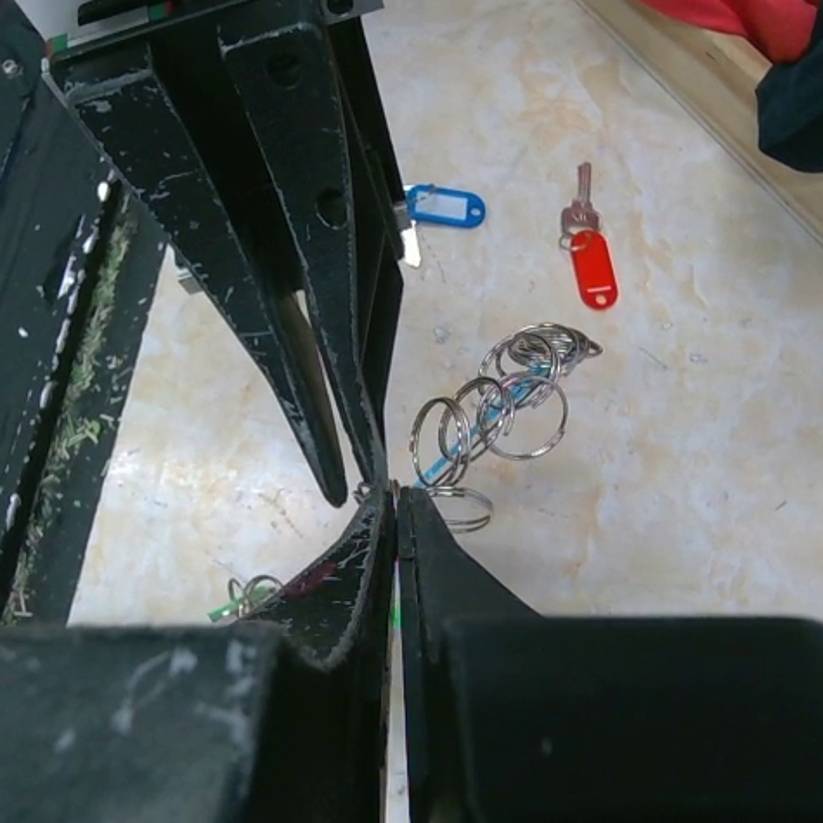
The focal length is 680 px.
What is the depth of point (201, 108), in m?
0.159
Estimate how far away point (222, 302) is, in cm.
17.4
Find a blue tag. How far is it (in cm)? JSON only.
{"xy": [444, 207], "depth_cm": 39.8}
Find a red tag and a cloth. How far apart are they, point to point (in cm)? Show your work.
Red tag: at (598, 286), depth ≈ 39.0 cm
Cloth: at (775, 21), depth ≈ 35.7 cm
Difference in the image plane ≈ 16.1 cm
Depth difference = 39.0 − 35.7 = 3.3 cm
Total distance = √(difference in the image plane² + depth difference²) = √(16.1² + 3.3²) = 16.4 cm
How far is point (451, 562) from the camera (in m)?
0.103
